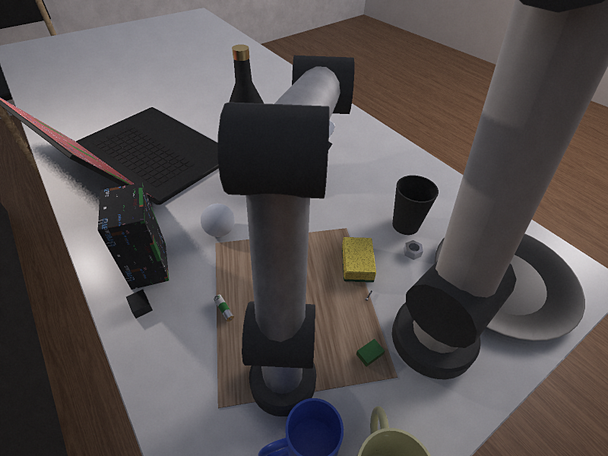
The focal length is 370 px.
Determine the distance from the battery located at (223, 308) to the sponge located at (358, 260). 0.25 m
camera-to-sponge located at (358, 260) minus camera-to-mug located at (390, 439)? 0.24 m
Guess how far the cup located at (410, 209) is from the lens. 0.71 m
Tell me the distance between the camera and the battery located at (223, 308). 0.63 m
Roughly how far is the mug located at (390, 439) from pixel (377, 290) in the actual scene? 0.27 m
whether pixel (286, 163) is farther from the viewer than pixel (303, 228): no
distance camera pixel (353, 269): 0.67 m
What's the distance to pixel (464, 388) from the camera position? 0.56 m
